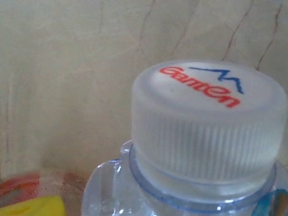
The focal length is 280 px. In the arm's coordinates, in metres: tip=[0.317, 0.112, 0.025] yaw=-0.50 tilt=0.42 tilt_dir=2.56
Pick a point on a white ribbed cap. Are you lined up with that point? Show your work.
White ribbed cap: pixel (210, 119)
Spot straight below the gripper: (190, 208)
Offset right in the picture: about 0.011 m
Offset up in the picture: about 0.041 m
Picture right, in the arm's axes = (cos(yaw), sin(yaw)) = (cos(-0.50), sin(-0.50)) = (0.878, -0.479)
Picture up, in the arm's axes = (-sin(yaw), cos(yaw)) = (0.479, 0.878)
Move = offset right * picture right + offset up * picture up = 0.011 * (0.878, -0.479) + 0.041 * (0.479, 0.878) = (0.029, 0.031) m
Target = tip + move = (0.317, 0.112) + (0.029, 0.031) = (0.346, 0.143) m
Length of the move = sqrt(0.029^2 + 0.031^2) = 0.042 m
Lined up (within 0.02 m)? 0.042 >= 0.02, so no
